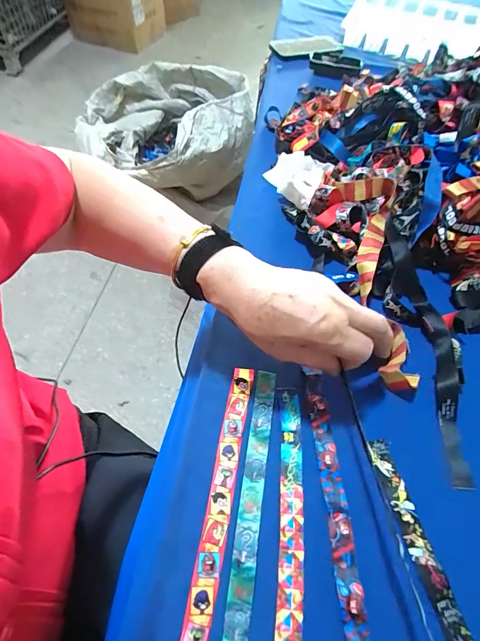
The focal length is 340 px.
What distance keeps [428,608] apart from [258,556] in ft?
0.449

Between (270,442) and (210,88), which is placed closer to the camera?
(270,442)

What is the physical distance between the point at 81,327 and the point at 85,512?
980 mm

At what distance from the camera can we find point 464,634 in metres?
0.257

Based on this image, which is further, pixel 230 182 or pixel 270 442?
pixel 230 182

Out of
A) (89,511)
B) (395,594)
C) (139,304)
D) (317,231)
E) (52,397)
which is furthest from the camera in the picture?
(139,304)

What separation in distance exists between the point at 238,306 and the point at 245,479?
156 millimetres

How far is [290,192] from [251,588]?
452 mm

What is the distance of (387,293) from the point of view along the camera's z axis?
0.404 m

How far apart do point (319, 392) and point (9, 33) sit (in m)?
2.738

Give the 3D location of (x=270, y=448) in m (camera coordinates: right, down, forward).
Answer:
(0.029, 0.121, 0.322)

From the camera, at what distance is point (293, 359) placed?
0.304m

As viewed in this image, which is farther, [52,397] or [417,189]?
[417,189]

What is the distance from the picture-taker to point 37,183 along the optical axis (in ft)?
0.903

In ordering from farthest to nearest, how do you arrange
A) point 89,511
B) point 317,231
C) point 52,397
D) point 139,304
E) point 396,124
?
point 139,304
point 396,124
point 317,231
point 52,397
point 89,511

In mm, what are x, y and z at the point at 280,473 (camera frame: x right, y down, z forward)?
(37, 140, 313)

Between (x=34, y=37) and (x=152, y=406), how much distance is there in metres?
2.394

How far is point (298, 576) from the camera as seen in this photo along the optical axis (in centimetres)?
27.2

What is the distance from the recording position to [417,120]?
498 mm

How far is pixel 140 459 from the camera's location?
407 millimetres

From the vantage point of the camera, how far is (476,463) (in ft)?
1.358

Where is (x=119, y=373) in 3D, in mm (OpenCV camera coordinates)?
(-397, 174, 1129)

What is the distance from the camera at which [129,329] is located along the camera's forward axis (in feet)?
4.012
